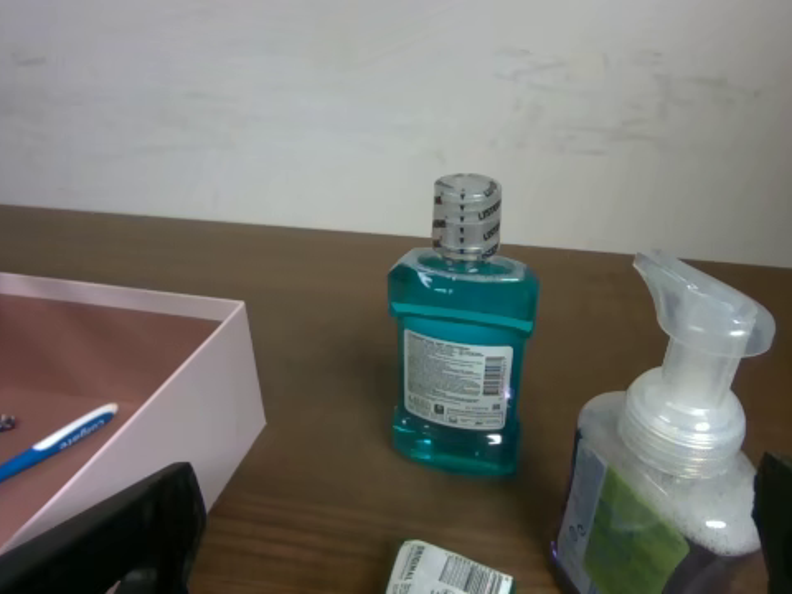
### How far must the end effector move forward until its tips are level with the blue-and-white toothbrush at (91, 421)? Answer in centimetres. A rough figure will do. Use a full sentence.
The forward offset of the blue-and-white toothbrush at (91, 421) from the gripper's fingertips along the gripper's axis is 20 centimetres.

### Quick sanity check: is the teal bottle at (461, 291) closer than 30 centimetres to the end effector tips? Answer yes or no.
yes

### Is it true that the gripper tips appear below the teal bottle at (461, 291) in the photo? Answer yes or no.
Yes.

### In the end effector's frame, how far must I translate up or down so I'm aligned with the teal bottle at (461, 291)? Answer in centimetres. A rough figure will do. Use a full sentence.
In the gripper's own frame, the vertical correction needed to align with the teal bottle at (461, 291) is 3 centimetres down.

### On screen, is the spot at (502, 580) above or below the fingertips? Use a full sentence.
In the image, the spot at (502, 580) is below the fingertips.

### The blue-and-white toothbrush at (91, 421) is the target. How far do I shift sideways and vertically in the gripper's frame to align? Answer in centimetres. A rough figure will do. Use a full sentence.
In gripper coordinates, pointing the fingers straight at the blue-and-white toothbrush at (91, 421) calls for a shift of 23 centimetres to the left and 14 centimetres down.

